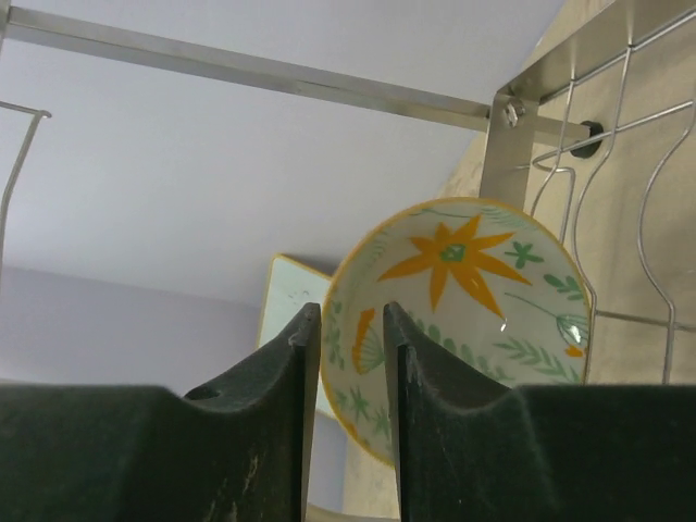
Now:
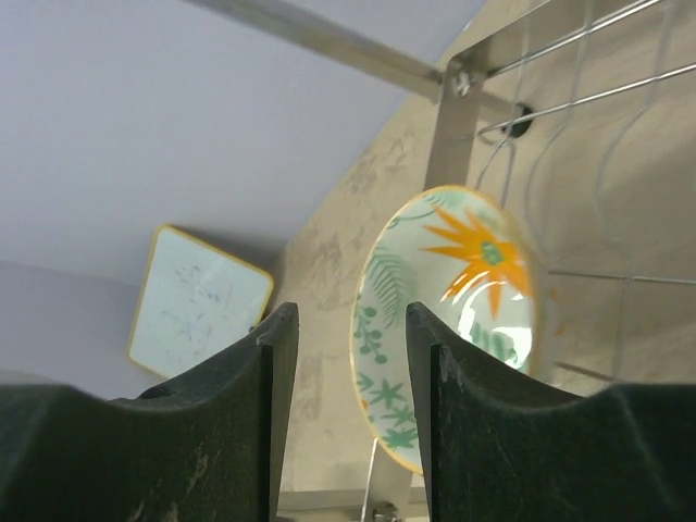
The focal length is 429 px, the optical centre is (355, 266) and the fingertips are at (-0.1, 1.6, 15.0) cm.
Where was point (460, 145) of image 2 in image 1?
[515, 174]
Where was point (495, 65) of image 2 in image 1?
[548, 90]
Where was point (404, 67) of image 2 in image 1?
[448, 109]
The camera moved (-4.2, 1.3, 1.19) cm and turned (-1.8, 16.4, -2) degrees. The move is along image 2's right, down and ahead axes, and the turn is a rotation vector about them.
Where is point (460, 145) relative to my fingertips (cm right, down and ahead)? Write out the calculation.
In image 1: (515, 174)
Lens distortion: small
Without the rotation = (515, 174) rotated by (1.8, -16.4, 2) degrees = (389, 169)
Shift in x = 389 - 460 = -71 px
Pixels from centre = 389 - 355 = 34 px
Depth = (focal length * move right - pixels from centre * move ahead) / shift = (429 * (-4.2) - 34 * 1.19) / (-71) = (-1801.8 - 40.46) / (-71) = -1842.26 / (-71) = 25.9 cm
Right of the camera = (x - centre x) * depth / focal length = (460 - 355) * 25.9 / 429 = 6.3 cm
Down from the camera = (y - centre y) * depth / focal length = (145 - 266) * 25.9 / 429 = -7.3 cm
Offset = (right, down, depth) - fingertips = (6.3, -7.3, 25.9) - (-0.1, 1.6, 15.0) = (6.4, -8.9, 10.9) cm
Between the fingers? no
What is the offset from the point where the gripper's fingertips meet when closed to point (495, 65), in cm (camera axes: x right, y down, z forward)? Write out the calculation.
In image 1: (548, 90)
Lens distortion: small
Without the rotation = (548, 90) rotated by (1.8, -16.4, 2) degrees = (421, 94)
Shift in x = 421 - 495 = -74 px
Pixels from centre = 421 - 355 = 66 px
Depth = (focal length * move right - pixels from centre * move ahead) / shift = (429 * (-4.2) - 66 * 1.19) / (-74) = (-1801.8 - 78.54) / (-74) = -1880.34 / (-74) = 25.4 cm
Right of the camera: about 8.4 cm
Down from the camera: about -12.1 cm
Offset = (right, down, depth) - fingertips = (8.4, -12.1, 25.4) - (-0.1, 1.6, 15.0) = (8.5, -13.7, 10.4) cm
Between the fingers? no
